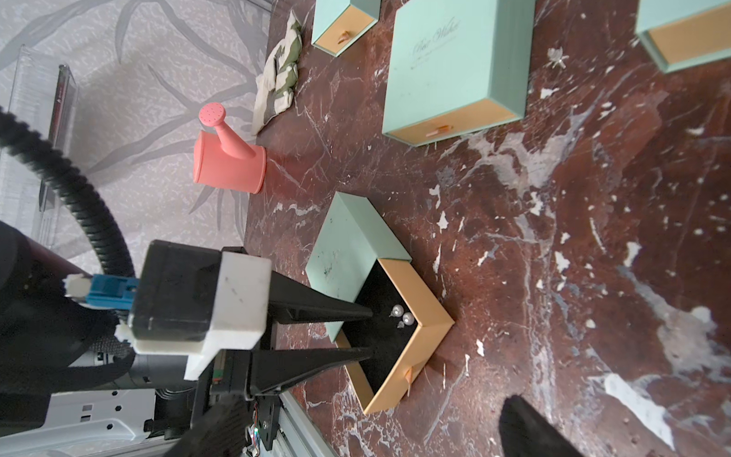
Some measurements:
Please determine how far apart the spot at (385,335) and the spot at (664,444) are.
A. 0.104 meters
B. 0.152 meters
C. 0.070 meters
B.
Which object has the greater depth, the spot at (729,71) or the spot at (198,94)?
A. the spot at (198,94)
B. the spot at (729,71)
A.
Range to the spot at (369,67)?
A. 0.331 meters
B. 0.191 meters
A.
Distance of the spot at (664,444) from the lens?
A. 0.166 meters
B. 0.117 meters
B.
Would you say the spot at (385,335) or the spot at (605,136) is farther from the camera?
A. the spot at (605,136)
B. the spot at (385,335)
B.
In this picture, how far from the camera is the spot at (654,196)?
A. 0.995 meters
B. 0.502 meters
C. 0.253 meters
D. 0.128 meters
D.
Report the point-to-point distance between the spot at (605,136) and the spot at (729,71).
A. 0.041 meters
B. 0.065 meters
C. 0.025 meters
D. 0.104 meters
A.
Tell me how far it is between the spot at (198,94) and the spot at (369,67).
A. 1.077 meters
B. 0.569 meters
B.
